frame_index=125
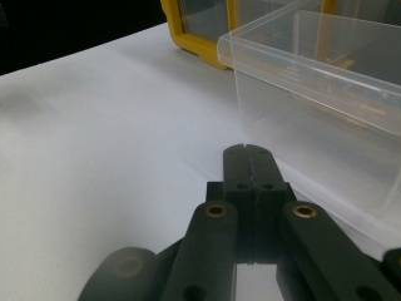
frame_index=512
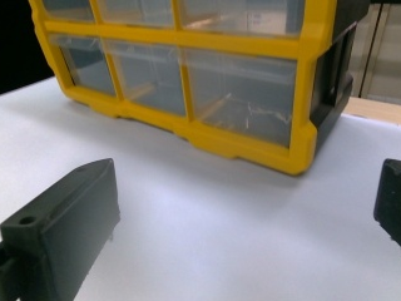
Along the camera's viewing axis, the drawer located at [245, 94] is 24.3 cm out.
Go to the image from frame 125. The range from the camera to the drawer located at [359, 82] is 10.8 cm.
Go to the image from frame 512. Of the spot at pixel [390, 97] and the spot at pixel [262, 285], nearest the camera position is the spot at pixel [262, 285].
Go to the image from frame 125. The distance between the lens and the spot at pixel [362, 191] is 18.3 cm.
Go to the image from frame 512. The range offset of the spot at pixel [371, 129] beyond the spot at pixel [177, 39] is 4.9 cm.
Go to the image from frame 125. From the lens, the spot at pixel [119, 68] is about 41.3 cm away.
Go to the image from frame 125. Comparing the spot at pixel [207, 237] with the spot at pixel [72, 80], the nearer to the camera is the spot at pixel [207, 237].
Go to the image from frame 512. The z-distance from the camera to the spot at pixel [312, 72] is 19.2 cm.
